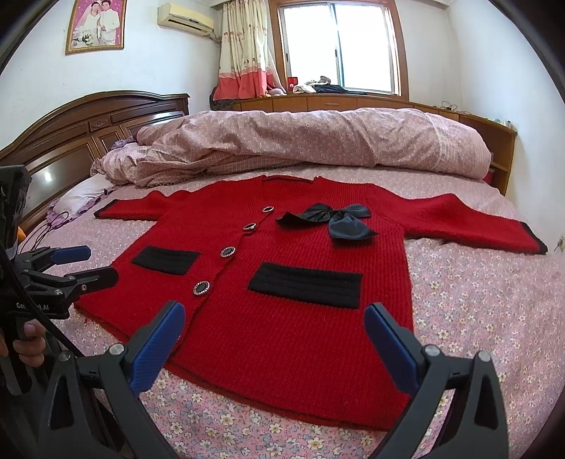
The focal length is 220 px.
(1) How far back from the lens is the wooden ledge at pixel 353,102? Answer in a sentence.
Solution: Relative to the camera, the wooden ledge at pixel 353,102 sits at a depth of 1.734 meters.
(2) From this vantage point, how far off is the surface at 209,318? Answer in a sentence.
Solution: Seen from the camera, the surface at 209,318 lies at a depth of 0.201 meters.
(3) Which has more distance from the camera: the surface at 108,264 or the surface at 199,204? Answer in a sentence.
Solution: In this photo, of the surface at 199,204 and the surface at 108,264, the more distant one is the surface at 199,204.
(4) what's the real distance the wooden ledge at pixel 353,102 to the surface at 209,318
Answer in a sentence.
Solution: The surface at 209,318 lies at a distance from the wooden ledge at pixel 353,102 of about 2.290 meters.
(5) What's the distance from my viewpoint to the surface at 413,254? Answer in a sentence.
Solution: The distance from the camera to the surface at 413,254 is 0.246 meters.
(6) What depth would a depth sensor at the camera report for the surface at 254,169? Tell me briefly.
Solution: The surface at 254,169 is at a depth of 0.620 meters.
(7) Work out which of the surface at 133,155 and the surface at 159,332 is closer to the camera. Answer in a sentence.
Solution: From the camera's viewpoint, the closer of the surface at 133,155 and the surface at 159,332 is the surface at 159,332.
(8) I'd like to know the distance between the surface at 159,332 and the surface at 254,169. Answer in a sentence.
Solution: As the crow flies, the surface at 159,332 to the surface at 254,169 is 0.598 meters.
